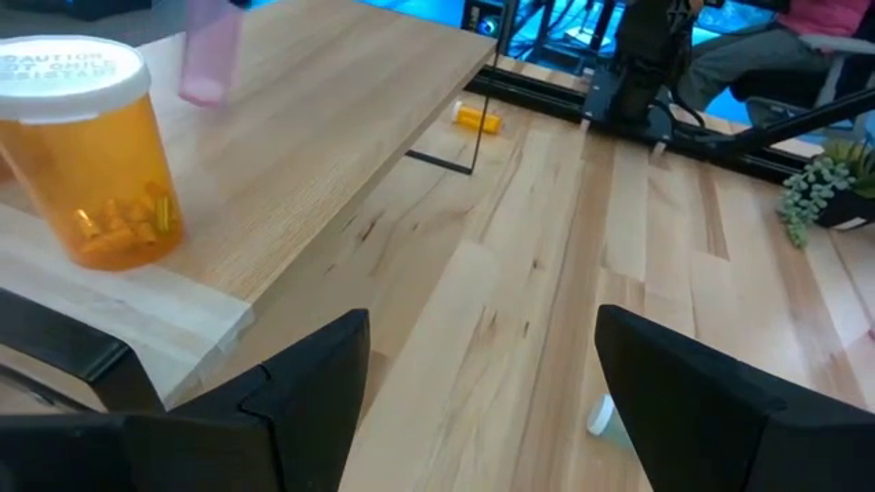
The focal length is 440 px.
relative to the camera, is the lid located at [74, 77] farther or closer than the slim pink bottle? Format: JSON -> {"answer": "closer"}
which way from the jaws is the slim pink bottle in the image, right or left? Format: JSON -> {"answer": "left"}
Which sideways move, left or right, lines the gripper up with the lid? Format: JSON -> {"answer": "left"}
